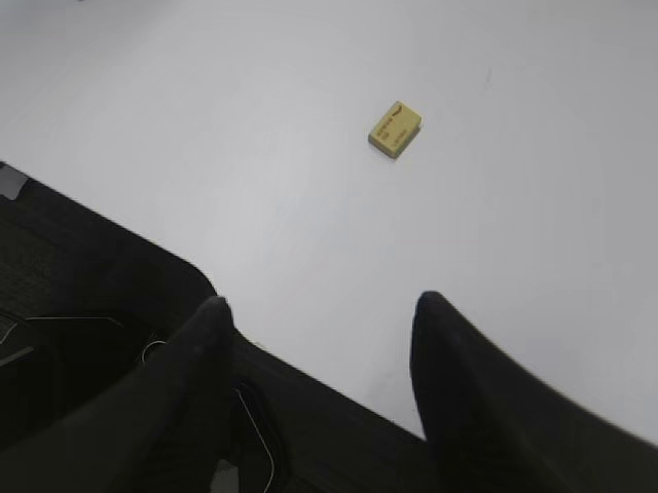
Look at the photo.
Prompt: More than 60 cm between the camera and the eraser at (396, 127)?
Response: No

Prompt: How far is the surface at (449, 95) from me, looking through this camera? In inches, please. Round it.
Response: Roughly 14 in

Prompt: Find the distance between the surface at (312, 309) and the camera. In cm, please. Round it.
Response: Roughly 31 cm

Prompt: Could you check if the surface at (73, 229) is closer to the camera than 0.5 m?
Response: No

